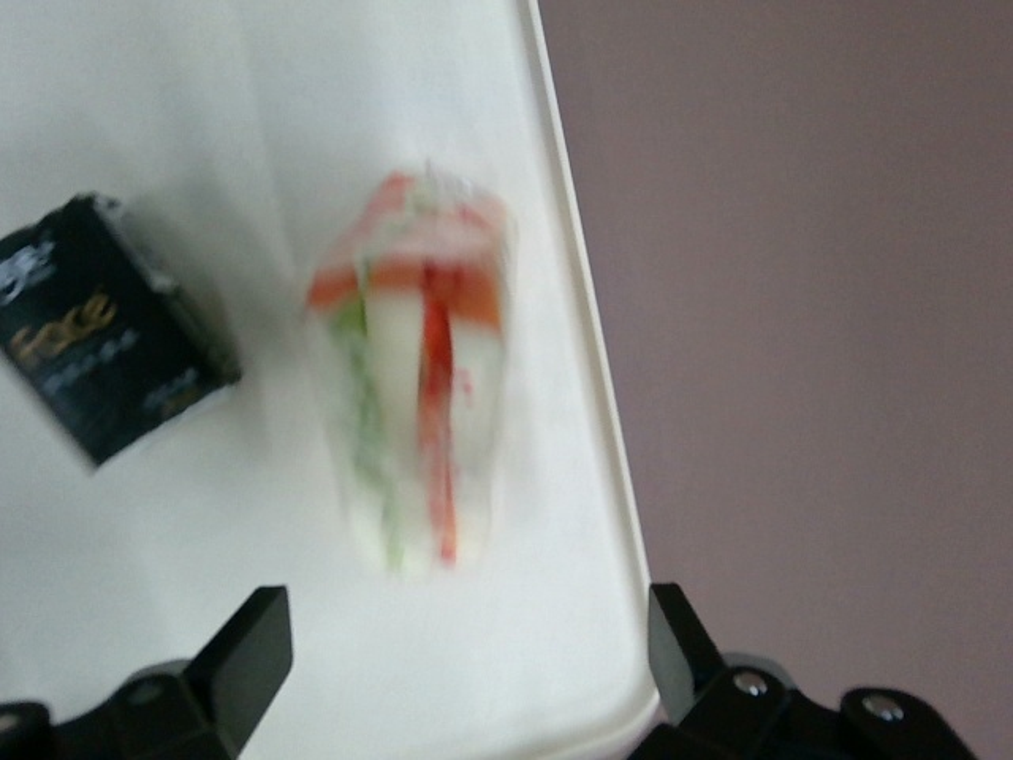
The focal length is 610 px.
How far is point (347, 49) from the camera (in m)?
0.224
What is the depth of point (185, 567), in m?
0.237
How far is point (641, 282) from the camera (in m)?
0.258
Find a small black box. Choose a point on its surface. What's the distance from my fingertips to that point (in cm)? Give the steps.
Where the fingertips would meet: at (475, 590), depth ≈ 15.5 cm
Small black box: at (111, 325), depth ≈ 19.4 cm
Forward = object depth − fingertip depth = 19.4 − 15.5 = 3.9 cm
Right of the fingertips ≈ -11.9 cm
Down from the fingertips ≈ -7.1 cm
Straight-line distance = √(forward² + right² + down²) = √(3.9² + (-11.9)² + (-7.1)²) = 14.4 cm
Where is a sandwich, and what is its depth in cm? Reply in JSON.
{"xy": [415, 382], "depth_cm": 20.4}
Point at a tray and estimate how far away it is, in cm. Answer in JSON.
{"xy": [239, 143], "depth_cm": 22.2}
